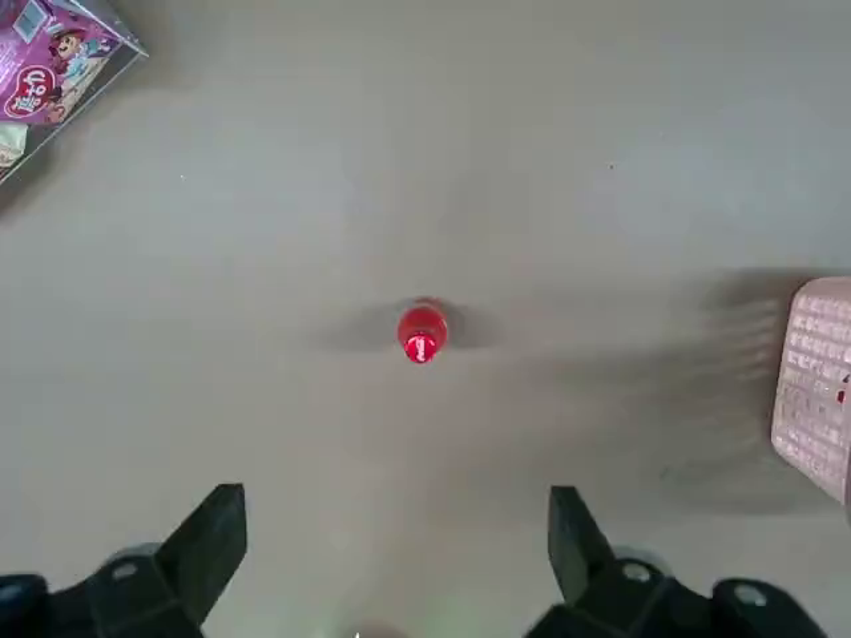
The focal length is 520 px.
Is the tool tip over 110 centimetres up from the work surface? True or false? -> False
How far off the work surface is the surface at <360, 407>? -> 0.0 centimetres
